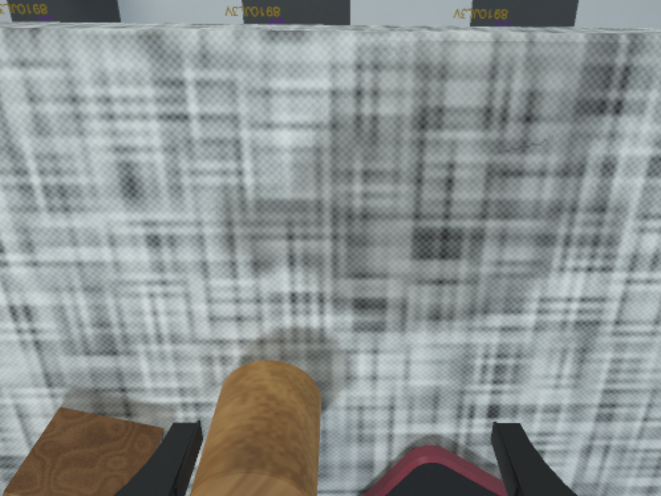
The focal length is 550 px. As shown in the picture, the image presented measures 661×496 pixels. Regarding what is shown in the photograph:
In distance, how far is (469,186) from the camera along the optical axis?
16.1 cm

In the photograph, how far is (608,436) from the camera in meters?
0.202

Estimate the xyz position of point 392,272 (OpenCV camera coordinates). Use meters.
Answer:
(0.020, 0.008, 0.174)

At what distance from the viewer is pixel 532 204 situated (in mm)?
163

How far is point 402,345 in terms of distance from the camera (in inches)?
7.31

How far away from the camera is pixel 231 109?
0.501ft

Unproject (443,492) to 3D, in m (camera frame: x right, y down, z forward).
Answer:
(0.043, 0.092, 0.202)

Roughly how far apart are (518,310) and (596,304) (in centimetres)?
2.6

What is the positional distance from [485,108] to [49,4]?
0.913 metres

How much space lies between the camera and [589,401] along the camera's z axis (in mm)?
195

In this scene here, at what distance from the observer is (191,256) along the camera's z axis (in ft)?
0.566

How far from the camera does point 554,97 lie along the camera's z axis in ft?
0.490

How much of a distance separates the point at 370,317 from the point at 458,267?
0.033m

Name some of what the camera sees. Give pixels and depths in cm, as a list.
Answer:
- block (69, 478): 17.5 cm
- cylinder (259, 442): 15.4 cm

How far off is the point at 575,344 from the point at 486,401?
37mm
